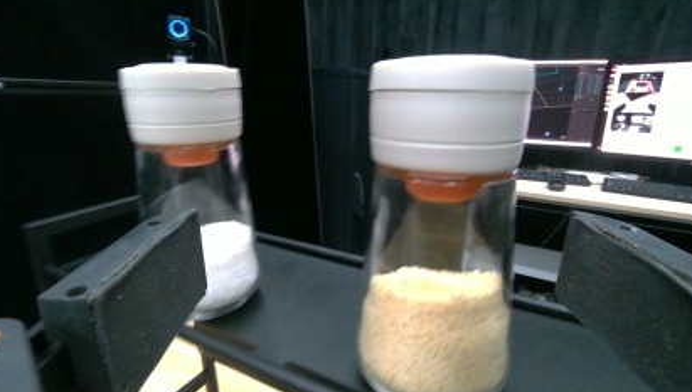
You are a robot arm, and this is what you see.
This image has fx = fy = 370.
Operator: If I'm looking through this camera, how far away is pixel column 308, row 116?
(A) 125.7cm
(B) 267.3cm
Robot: (A) 125.7cm
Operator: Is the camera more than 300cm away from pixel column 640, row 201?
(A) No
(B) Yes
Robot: (A) No
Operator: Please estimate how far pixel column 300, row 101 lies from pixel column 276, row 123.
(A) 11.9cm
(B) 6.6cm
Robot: (A) 11.9cm
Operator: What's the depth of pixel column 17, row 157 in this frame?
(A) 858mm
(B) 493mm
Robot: (A) 858mm
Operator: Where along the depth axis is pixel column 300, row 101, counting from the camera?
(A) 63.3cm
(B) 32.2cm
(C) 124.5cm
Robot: (C) 124.5cm
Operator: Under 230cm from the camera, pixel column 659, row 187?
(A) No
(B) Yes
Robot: (B) Yes
